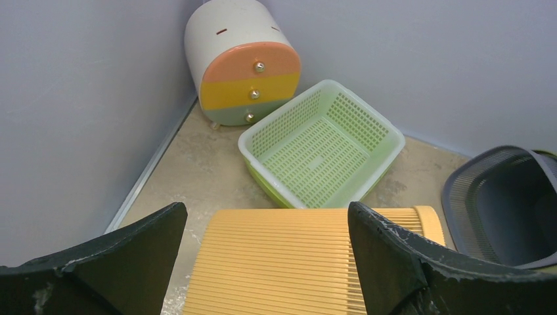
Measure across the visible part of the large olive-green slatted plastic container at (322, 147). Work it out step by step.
Physical size: about 27.1 cm
Edges: (279, 108), (365, 194)
Size in the image = sqrt((365 - 279)^2 + (194 - 108)^2) = 122 px
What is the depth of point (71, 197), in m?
0.45
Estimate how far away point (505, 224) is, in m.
0.71
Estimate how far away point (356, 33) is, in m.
0.67
